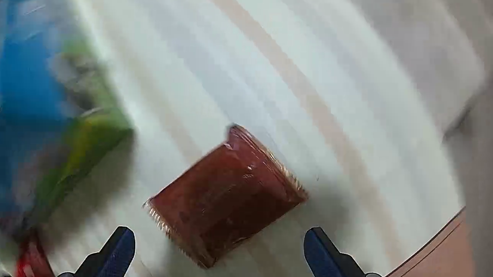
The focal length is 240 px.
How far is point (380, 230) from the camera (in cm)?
14.0
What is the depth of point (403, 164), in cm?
13.4
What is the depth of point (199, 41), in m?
0.160
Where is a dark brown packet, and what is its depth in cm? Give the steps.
Position in the image: (227, 192)
Edges: (193, 164), (255, 233)
Apparent size = √((255 − 193)² + (233 − 164)²) = 93 px
Real size ≈ 6.1 cm
Distance from the camera = focal length × real size / apparent size = 240 × 6.1 / 93 = 15.7 cm
